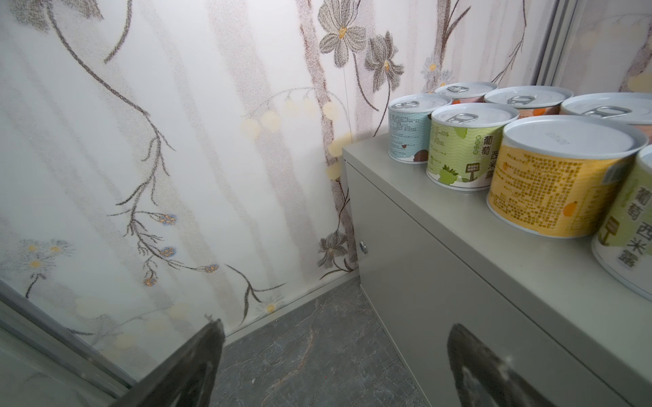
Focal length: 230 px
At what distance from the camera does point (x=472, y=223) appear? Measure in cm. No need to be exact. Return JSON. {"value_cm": 19}
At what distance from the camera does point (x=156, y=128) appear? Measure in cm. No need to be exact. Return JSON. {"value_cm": 34}
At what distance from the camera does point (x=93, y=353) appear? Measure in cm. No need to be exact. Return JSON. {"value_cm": 42}
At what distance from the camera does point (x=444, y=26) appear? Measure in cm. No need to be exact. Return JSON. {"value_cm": 48}
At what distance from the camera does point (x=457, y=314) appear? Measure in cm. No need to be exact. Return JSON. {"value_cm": 22}
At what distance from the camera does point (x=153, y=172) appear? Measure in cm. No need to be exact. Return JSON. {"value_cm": 36}
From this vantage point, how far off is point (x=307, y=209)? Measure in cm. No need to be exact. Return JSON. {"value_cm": 51}
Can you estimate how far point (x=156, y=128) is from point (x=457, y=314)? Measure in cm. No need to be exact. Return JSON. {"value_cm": 45}
